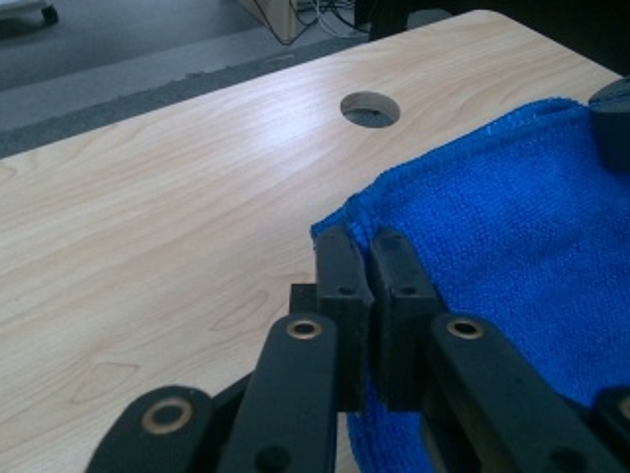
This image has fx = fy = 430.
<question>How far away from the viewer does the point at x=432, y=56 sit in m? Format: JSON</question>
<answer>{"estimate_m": 0.407}</answer>
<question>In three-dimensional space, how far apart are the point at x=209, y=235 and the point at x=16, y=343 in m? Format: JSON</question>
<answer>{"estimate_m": 0.111}</answer>
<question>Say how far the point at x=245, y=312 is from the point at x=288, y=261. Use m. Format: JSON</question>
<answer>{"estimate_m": 0.040}</answer>
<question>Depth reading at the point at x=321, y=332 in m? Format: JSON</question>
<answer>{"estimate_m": 0.069}</answer>
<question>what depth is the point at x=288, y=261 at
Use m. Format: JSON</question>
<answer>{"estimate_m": 0.249}</answer>
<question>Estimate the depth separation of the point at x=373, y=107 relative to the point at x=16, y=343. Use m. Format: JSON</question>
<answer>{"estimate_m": 0.143}</answer>
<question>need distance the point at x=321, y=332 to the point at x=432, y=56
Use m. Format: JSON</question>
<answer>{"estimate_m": 0.402}</answer>
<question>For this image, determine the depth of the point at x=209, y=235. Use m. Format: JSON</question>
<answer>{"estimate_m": 0.257}</answer>
